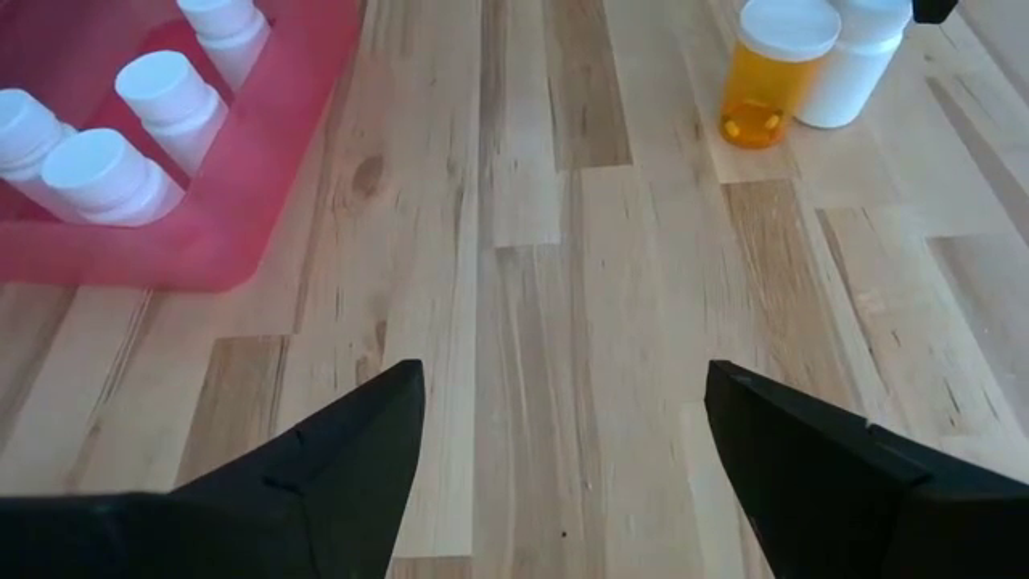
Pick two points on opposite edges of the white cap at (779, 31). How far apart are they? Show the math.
Real size: about 4.4 cm
Edge pixels: (742, 31), (840, 31)
Size in the image = 840 - 742 = 98 px
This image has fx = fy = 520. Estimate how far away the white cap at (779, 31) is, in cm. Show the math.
Depth = focal length * real size / size in the image = 520 * 4.4 / 98 = 23.3 cm
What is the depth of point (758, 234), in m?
0.26
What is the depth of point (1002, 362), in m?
0.22
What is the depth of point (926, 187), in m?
0.27
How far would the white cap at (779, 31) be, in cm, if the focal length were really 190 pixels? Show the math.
Depth = focal length * real size / size in the image = 190 * 4.4 / 98 = 8.5 cm
